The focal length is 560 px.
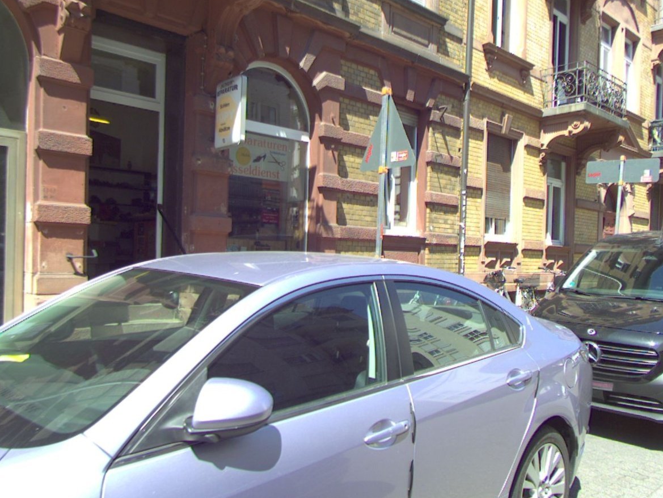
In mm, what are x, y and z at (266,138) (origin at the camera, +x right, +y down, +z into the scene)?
(-973, -1573, 8353)

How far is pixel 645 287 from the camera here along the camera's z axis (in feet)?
20.7

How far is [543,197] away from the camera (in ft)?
43.5

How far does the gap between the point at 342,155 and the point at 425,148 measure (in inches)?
164

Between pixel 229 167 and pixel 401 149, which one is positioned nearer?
pixel 229 167

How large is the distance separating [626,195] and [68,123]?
14.2m

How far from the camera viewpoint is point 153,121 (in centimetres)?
662

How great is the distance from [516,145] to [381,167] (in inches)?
115

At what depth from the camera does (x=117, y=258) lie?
2429mm

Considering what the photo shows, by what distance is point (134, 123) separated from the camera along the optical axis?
22.7ft

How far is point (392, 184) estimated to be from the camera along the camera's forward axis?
33.4 feet

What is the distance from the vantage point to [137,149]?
22.7ft

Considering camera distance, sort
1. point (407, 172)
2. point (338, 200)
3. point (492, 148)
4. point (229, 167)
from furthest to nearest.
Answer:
point (492, 148) → point (407, 172) → point (338, 200) → point (229, 167)

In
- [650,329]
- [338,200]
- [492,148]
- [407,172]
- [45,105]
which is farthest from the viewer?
[492,148]

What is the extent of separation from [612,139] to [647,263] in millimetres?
7479

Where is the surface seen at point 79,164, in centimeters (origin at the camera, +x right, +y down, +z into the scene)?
(-508, -163, 1107)

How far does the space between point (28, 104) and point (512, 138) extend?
9.37 meters

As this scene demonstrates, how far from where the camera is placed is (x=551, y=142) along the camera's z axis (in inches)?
511

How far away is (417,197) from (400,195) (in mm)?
330

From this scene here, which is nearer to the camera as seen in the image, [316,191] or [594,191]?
[316,191]

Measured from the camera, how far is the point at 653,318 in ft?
14.9

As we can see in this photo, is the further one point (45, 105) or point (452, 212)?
point (452, 212)

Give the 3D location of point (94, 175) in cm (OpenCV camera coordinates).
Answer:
(-488, -145, 1131)
